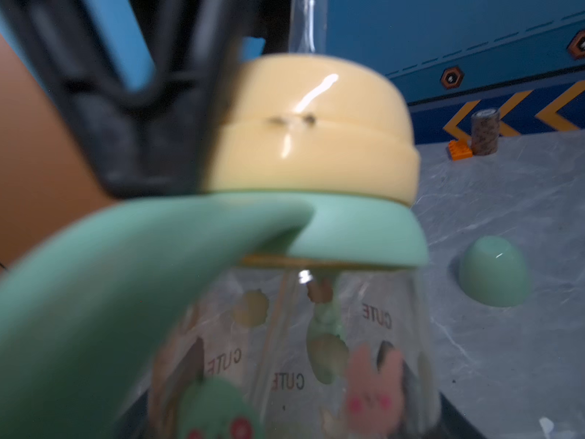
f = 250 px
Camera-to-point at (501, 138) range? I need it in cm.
About 47.4cm.
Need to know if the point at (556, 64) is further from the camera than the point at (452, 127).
Nope.
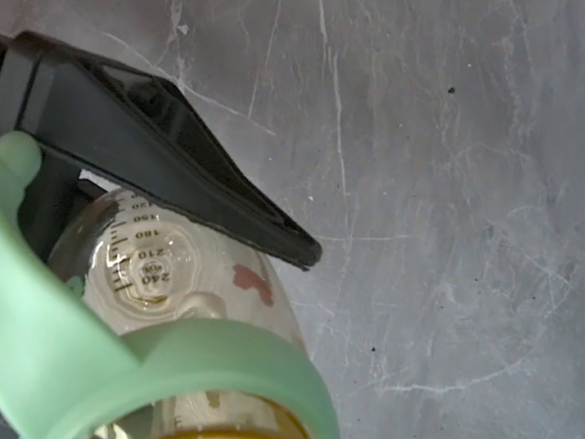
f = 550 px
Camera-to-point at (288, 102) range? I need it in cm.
About 37.0cm.
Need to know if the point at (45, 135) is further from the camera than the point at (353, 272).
Nope.
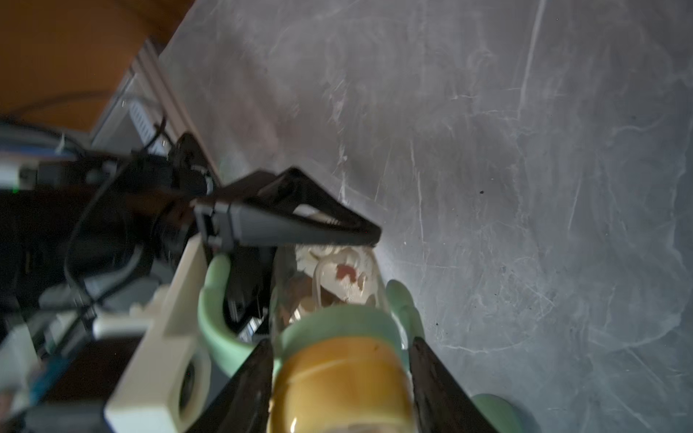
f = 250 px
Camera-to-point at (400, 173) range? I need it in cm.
About 32.2cm.
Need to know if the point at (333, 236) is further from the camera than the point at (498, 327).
Nope.
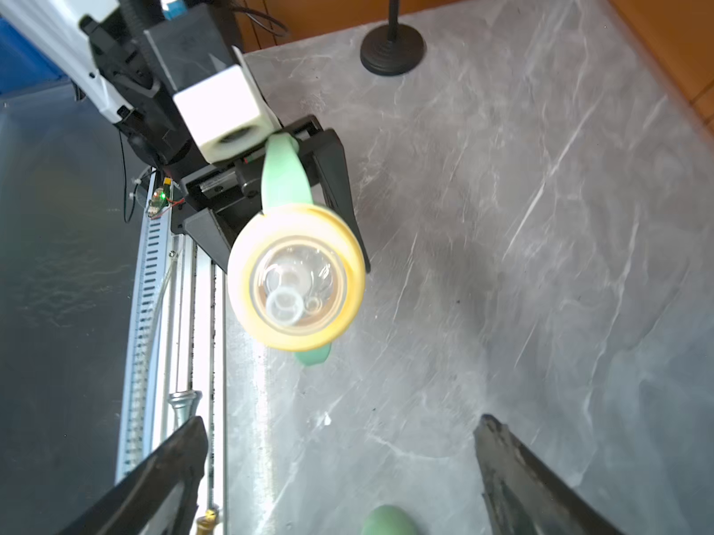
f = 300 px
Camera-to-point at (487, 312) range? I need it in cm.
About 38.7cm.
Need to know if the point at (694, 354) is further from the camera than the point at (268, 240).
Yep.
